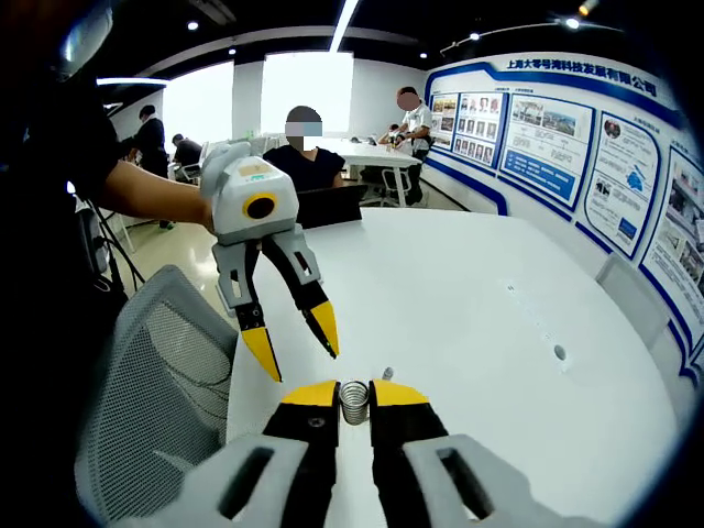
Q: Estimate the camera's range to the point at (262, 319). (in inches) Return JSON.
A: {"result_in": 7.0}
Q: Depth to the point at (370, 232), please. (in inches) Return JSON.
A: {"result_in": 26.0}
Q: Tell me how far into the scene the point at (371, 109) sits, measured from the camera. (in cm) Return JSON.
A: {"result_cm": 368.4}
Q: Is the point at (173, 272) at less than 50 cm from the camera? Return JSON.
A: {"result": true}
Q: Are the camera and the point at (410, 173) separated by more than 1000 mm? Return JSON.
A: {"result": true}
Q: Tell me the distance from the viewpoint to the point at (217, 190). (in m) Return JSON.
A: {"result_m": 0.156}
